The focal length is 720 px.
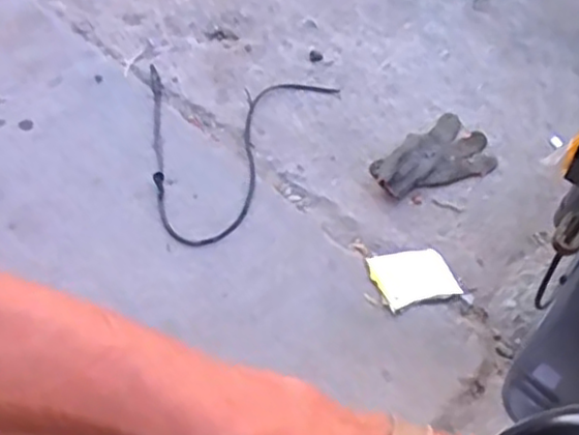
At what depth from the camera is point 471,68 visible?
106.8cm

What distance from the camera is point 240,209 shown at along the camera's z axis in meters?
0.893

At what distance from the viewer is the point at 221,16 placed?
1082mm

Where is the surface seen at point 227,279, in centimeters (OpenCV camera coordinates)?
(-7.2, 7.2, 84.9)

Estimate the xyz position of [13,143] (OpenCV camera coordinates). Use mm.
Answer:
(-345, -93, 922)

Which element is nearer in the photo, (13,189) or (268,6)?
(13,189)

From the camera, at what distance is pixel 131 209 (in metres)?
0.884

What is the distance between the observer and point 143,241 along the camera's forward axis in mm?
866

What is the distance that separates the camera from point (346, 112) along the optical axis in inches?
39.20

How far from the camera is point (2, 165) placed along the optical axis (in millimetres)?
905

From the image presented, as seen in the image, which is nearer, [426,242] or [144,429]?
[144,429]

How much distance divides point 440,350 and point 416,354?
0.031m

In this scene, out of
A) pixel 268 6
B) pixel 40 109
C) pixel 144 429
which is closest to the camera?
pixel 144 429

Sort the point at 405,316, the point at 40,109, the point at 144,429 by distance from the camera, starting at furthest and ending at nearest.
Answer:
1. the point at 40,109
2. the point at 405,316
3. the point at 144,429

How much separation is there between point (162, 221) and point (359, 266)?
24.3cm

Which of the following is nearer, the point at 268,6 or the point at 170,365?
the point at 170,365

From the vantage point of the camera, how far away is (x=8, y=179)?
0.896 meters

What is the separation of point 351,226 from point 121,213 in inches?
11.03

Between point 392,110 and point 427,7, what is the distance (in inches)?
9.08

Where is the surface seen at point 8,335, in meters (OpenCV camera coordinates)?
(-0.113, 0.047, 0.296)

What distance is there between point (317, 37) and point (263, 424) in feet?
2.738

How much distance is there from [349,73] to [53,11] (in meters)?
0.424

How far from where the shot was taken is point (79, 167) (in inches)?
35.98
